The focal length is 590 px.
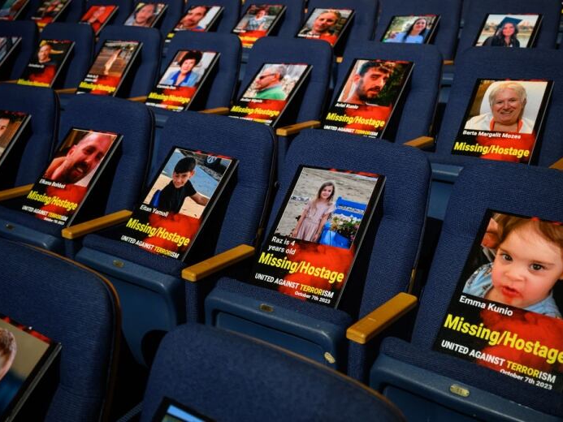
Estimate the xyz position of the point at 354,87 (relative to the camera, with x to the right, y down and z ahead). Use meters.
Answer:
(0.19, -0.33, 1.59)

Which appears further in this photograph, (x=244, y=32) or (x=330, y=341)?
(x=244, y=32)

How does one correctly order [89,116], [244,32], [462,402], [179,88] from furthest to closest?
[244,32]
[179,88]
[89,116]
[462,402]

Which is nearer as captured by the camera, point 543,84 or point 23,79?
point 543,84

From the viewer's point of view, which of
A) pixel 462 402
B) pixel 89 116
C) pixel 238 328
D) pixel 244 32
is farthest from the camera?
pixel 244 32

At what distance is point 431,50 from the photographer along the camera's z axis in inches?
60.9

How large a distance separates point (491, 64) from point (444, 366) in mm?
934

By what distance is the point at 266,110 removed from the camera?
164cm

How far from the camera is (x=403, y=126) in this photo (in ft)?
5.15

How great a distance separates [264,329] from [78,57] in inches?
65.4

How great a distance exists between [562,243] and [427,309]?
0.22 meters

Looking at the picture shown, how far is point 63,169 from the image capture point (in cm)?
134

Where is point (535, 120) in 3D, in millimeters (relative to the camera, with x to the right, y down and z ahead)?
(558, -199, 1312)

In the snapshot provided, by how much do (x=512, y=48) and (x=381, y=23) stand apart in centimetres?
81

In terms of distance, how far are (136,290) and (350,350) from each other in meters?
0.40

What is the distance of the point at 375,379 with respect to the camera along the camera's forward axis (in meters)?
0.78

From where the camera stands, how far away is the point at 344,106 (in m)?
1.56

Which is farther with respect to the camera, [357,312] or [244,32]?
[244,32]

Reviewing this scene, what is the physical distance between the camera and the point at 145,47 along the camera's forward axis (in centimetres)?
205

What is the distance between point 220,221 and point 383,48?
0.75 metres

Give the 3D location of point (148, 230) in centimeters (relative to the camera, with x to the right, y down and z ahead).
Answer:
(-26, 4, 114)

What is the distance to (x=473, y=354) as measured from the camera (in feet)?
2.72

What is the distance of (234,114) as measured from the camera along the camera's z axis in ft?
5.55
